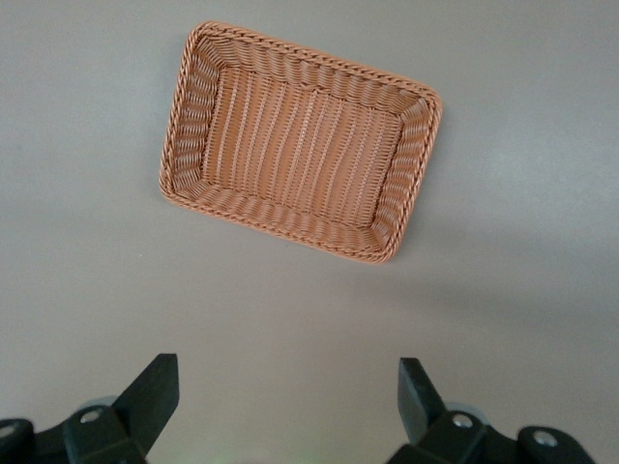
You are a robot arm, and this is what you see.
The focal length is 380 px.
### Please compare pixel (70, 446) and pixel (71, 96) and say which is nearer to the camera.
pixel (70, 446)

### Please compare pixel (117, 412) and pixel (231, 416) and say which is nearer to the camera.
pixel (117, 412)

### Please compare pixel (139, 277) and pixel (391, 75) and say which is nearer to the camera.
pixel (391, 75)

